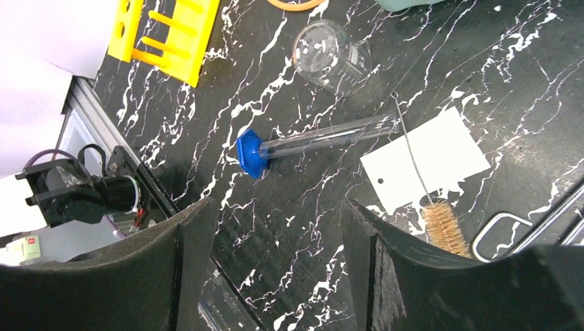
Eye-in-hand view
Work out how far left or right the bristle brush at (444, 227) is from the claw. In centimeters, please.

13.8 centimeters right

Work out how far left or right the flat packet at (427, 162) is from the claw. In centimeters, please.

13.2 centimeters right

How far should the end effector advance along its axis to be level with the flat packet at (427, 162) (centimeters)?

about 9.5 centimeters

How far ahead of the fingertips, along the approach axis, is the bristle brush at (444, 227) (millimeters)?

about 40 millimeters

